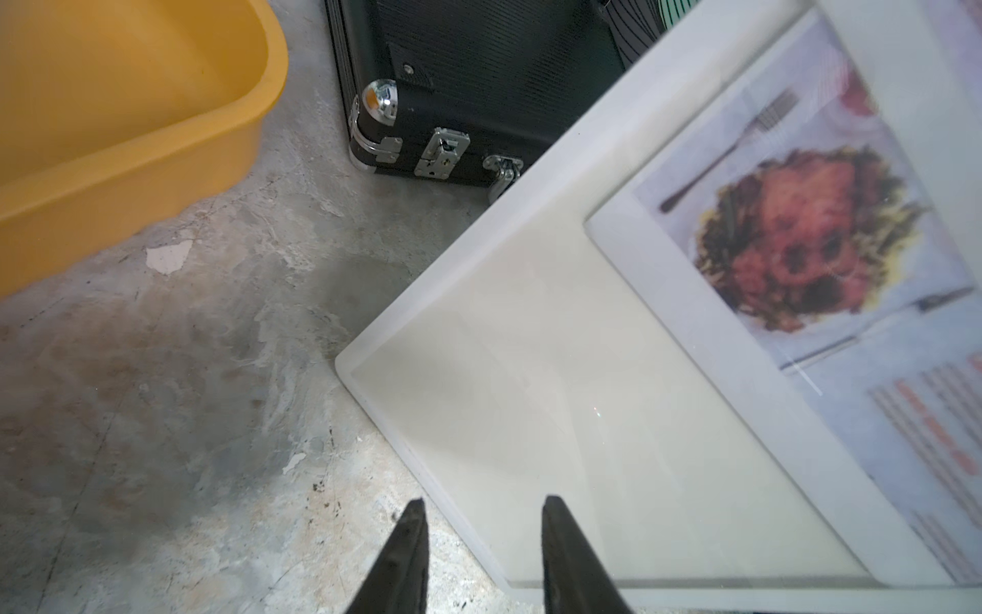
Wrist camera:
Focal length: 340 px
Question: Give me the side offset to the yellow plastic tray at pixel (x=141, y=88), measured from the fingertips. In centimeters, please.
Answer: 18.3 centimeters left

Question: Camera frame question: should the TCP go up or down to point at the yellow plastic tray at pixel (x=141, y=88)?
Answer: up

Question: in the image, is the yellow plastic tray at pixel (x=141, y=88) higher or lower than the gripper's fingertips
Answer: higher

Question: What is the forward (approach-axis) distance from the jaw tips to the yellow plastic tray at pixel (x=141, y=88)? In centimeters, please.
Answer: 15.3 centimeters

